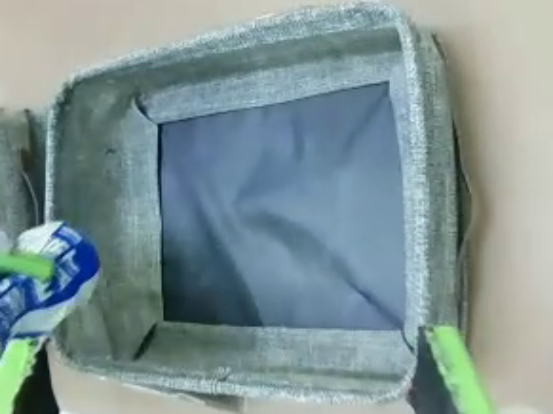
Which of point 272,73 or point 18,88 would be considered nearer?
point 272,73

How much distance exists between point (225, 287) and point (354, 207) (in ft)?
0.393

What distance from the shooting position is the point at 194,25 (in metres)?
0.535

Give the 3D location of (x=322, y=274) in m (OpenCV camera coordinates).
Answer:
(0.031, 0.046, 0.462)

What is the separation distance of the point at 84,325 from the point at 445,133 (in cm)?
30.0

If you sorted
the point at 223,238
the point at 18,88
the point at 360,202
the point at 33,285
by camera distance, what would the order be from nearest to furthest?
the point at 33,285 < the point at 360,202 < the point at 223,238 < the point at 18,88

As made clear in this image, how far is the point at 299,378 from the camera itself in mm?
411

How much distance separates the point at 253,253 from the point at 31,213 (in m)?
0.215

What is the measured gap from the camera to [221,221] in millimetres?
507

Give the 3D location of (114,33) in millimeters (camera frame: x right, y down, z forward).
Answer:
(-143, -154, 582)

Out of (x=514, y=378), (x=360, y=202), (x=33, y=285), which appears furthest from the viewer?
(x=360, y=202)

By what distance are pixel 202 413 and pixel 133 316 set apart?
94 millimetres

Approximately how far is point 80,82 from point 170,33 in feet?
0.327

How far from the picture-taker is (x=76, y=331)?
1.622 feet

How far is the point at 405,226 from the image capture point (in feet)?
1.410

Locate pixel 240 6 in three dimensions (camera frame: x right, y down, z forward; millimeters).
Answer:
(-27, -155, 512)

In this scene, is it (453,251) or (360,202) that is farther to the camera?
(360,202)

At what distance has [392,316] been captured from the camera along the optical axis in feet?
1.417

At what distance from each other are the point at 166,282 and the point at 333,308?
0.482ft

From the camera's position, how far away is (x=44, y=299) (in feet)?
1.173

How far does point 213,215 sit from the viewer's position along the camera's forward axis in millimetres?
511

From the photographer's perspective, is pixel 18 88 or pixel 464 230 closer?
pixel 464 230

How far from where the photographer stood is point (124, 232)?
54.4 centimetres
